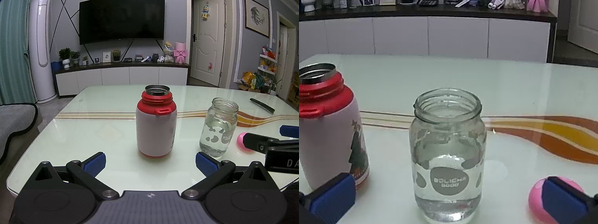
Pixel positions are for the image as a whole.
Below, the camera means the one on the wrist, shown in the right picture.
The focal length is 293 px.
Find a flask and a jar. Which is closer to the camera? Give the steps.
Flask: at (326, 127), depth ≈ 25.3 cm
Jar: at (448, 158), depth ≈ 23.0 cm
Compare the depths: 23.0 < 25.3
Answer: jar
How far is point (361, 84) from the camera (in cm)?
58.8
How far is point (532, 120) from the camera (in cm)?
45.5
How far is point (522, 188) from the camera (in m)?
0.322
